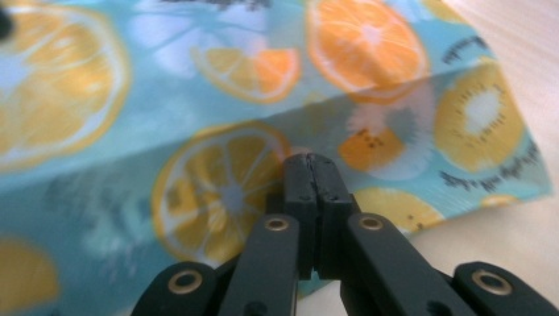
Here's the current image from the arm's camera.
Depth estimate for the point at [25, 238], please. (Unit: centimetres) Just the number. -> 8.7
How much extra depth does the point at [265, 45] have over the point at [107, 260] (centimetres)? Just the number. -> 6.0
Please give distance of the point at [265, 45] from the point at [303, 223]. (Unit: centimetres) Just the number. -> 10.9
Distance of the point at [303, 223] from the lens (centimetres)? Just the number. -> 7.7
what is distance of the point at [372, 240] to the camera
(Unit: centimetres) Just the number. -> 6.4
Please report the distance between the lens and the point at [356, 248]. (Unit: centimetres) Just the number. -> 6.4
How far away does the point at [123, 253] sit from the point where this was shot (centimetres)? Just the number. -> 9.4
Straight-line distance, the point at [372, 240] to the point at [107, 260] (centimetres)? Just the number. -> 8.3
